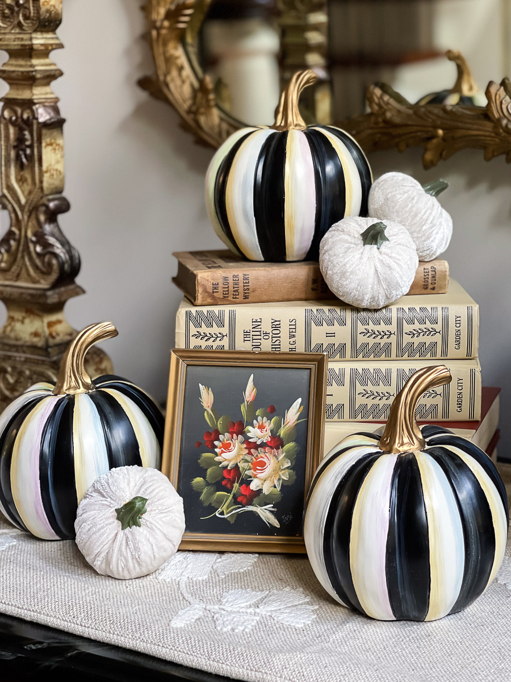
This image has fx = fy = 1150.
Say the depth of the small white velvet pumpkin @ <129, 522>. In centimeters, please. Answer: 70.7 cm
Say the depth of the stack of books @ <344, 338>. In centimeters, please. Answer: 78.2 cm
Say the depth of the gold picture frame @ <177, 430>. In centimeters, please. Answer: 77.8 cm
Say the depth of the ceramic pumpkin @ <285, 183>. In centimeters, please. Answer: 78.5 cm
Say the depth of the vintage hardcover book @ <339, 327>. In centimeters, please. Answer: 78.0 cm
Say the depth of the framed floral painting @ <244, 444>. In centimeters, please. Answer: 77.2 cm
